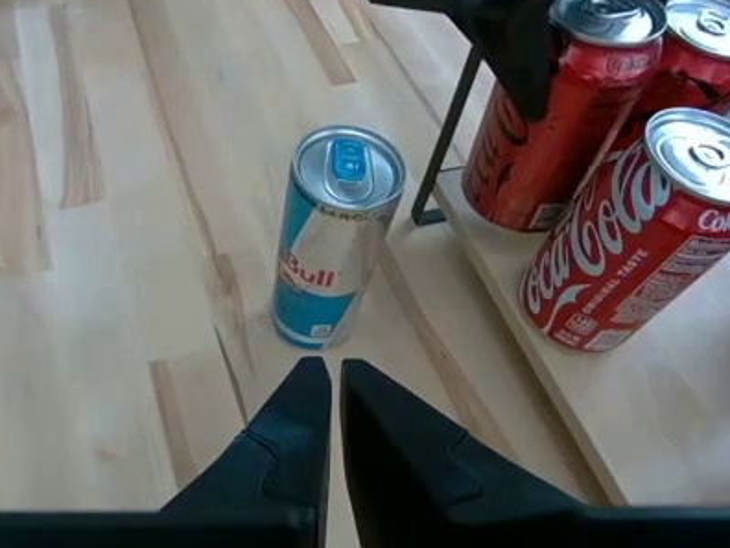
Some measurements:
Judging by the image, how wide do you think the blue Red Bull can near [343, 192] is?
4.9 centimetres
How far is the Coca-Cola can near [668, 209] from where the picture was taken?
23.8 centimetres
In three-dimensional space, how far apart are the blue Red Bull can near [343, 192] and the Coca-Cola can near [668, 209]?
13.1 centimetres
